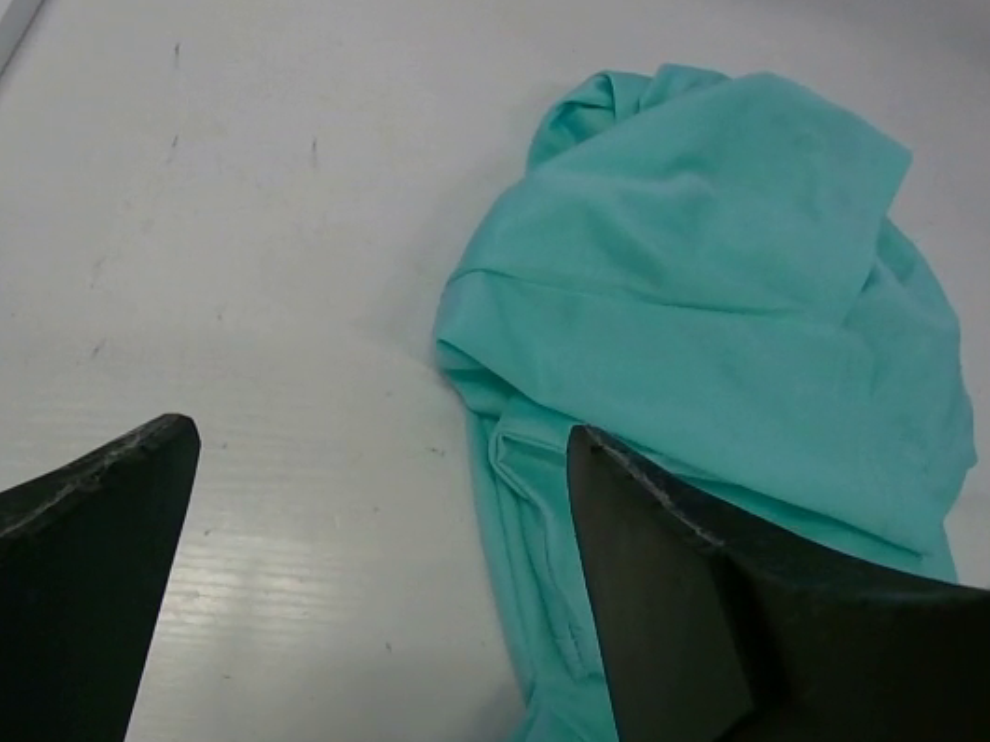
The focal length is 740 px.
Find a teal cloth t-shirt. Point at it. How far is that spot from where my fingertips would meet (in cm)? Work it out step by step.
Where the fingertips would meet: at (376, 439), depth ≈ 14.9 cm
Teal cloth t-shirt: at (694, 284), depth ≈ 29.1 cm
Ahead = object depth − fingertip depth = 29.1 − 14.9 = 14.2 cm
Right of the fingertips ≈ 12.1 cm
Down from the fingertips ≈ -4.6 cm
Distance = √(ahead² + right² + down²) = √(14.2² + 12.1² + (-4.6)²) = 19.2 cm
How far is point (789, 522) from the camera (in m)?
0.271
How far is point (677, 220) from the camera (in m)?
0.286
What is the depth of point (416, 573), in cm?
28.0
